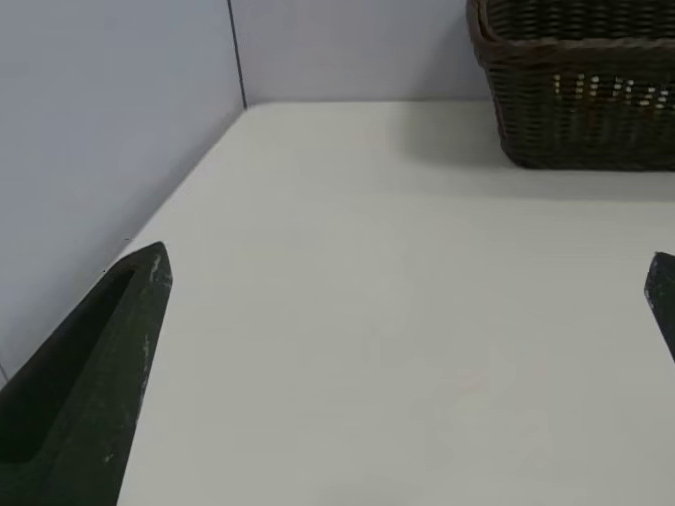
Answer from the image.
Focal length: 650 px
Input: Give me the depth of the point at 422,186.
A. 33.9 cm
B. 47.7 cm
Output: B
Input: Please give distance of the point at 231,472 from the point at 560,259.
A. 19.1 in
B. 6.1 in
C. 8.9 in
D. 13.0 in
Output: C
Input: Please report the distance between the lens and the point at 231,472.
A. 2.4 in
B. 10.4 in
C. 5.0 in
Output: B
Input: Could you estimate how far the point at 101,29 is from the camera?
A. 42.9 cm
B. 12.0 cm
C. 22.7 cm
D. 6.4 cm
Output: A
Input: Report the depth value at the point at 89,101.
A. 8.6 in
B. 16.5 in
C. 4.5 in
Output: B
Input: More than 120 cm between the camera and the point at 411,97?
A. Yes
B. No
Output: B
